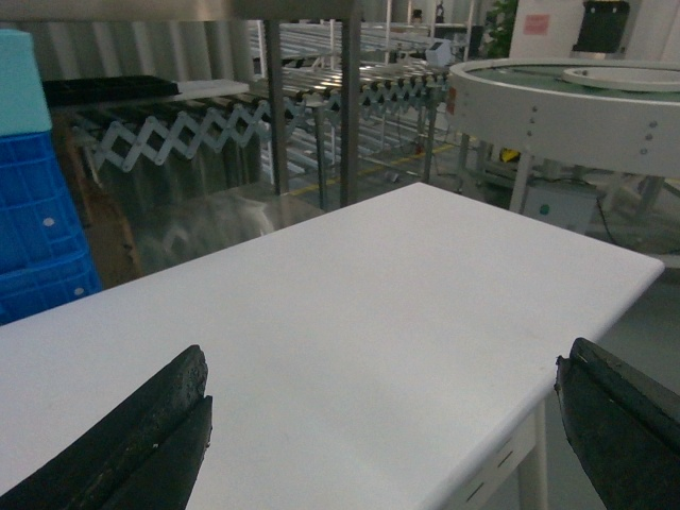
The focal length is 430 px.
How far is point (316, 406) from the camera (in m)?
0.424
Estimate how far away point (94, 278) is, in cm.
60.4
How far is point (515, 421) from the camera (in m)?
0.416
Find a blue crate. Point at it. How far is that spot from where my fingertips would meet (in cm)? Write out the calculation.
Where the fingertips would meet: pixel (386, 361), depth ≈ 10.0 cm
Blue crate: pixel (62, 281), depth ≈ 57.1 cm
Forward = object depth - fingertip depth = 57.1 - 10.0 = 47.1 cm
Right of the fingertips ≈ -39.2 cm
Down from the fingertips ≈ -0.1 cm
Distance = √(forward² + right² + down²) = √(47.1² + (-39.2)² + (-0.1)²) = 61.3 cm
